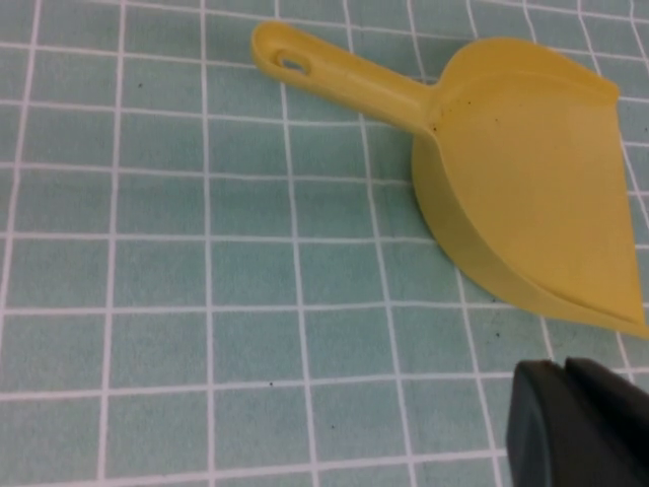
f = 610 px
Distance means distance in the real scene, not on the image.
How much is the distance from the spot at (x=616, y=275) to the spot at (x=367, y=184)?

170 mm

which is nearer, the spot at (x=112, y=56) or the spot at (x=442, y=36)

the spot at (x=112, y=56)

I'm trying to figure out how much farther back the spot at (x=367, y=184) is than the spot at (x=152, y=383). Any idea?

80 mm

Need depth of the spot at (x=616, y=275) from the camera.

396 mm

